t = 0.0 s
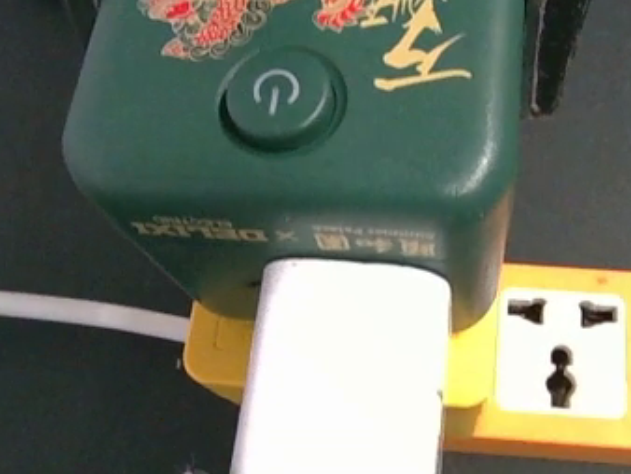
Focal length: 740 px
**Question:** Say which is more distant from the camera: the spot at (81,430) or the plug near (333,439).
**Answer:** spot at (81,430)

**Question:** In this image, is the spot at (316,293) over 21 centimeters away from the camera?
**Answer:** no

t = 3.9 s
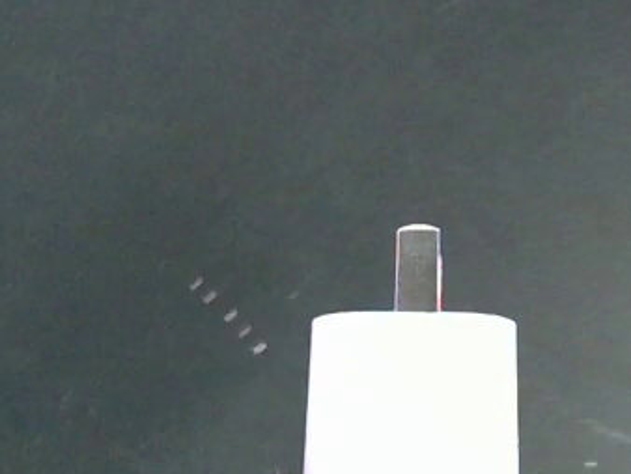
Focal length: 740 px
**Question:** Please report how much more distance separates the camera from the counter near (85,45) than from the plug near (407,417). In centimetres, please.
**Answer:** 15.4

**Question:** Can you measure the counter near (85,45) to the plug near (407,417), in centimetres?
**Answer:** 19.2

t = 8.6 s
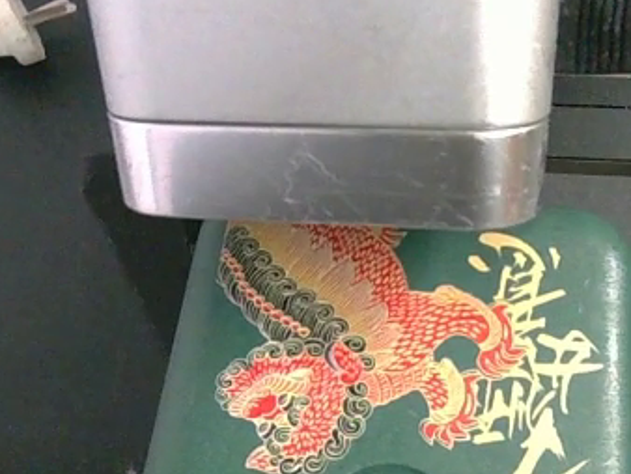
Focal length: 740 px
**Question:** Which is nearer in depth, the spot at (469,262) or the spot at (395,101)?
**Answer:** spot at (395,101)

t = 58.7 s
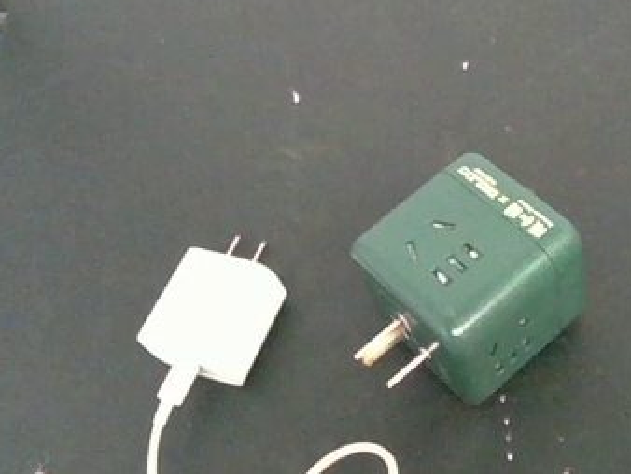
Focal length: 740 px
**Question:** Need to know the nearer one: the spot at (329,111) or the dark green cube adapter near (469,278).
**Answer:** dark green cube adapter near (469,278)

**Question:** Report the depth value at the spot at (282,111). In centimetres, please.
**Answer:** 37.3

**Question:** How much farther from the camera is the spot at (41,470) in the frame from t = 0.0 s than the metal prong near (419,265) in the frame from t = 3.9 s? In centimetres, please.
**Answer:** 12.9

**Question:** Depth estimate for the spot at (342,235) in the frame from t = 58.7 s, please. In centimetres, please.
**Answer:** 31.7

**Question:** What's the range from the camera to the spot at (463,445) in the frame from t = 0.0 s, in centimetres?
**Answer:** 19.6

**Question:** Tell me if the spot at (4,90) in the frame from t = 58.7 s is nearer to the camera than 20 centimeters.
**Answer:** no

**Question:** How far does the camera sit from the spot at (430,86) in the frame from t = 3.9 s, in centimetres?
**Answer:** 22.3

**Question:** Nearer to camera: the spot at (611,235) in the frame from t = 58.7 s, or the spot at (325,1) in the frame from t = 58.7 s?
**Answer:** spot at (611,235) in the frame from t = 58.7 s

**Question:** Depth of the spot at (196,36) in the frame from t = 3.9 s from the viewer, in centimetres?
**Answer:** 23.5

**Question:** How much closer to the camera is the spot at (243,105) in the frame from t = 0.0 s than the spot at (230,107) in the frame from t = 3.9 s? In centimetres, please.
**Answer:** 14.3

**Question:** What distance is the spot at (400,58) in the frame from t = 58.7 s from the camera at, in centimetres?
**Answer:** 37.0

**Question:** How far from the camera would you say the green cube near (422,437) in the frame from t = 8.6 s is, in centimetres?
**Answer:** 8.0

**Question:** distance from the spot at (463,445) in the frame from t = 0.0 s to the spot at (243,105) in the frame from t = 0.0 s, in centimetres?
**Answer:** 14.0

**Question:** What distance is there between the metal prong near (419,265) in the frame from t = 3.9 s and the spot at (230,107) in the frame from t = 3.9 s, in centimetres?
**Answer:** 14.5

